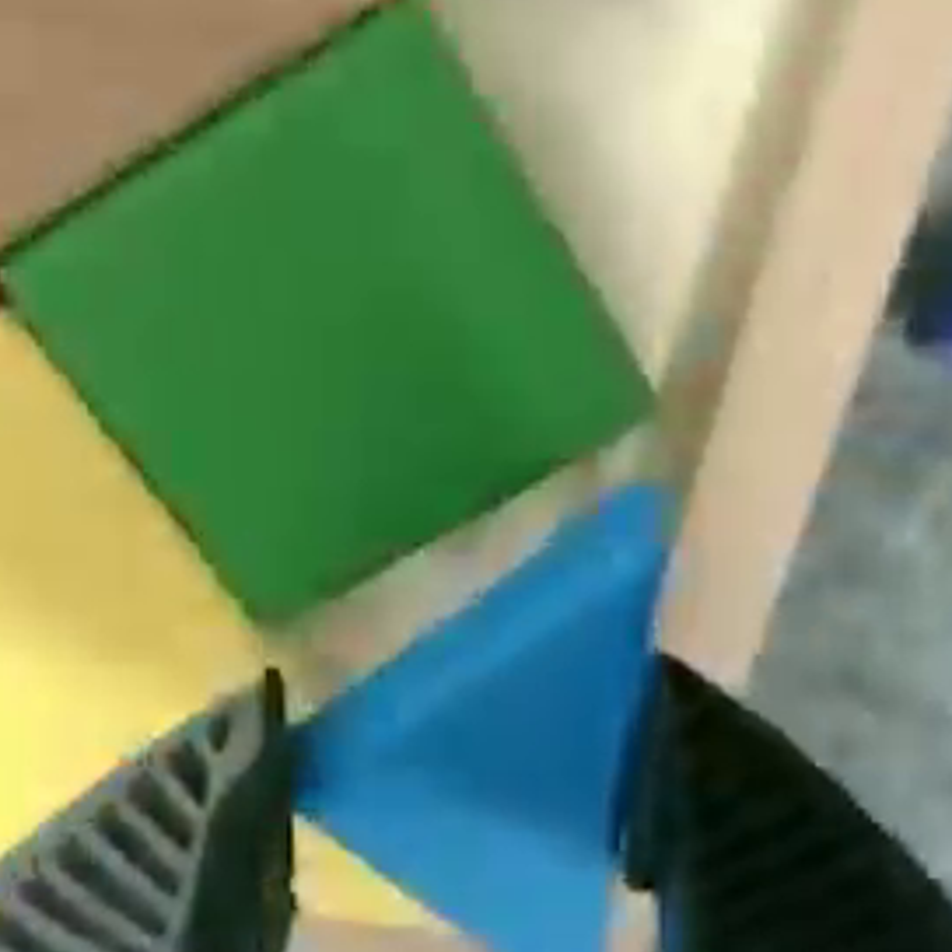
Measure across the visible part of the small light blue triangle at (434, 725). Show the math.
Real size ≈ 2.4 cm
Endpoints: (323, 709), (638, 755)
Apparent size = √((638 − 323)² + (755 − 709)²) = 318 px
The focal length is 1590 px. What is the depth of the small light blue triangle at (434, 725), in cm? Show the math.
Depth = focal length × real size / apparent size = 1590 × 2.4 / 318 = 12.0 cm
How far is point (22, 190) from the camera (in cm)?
10.3
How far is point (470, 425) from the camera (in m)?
0.109
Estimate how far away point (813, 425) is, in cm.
11.6
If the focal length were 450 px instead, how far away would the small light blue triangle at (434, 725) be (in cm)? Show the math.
Depth = focal length × real size / apparent size = 450 × 2.4 / 318 = 3.4 cm
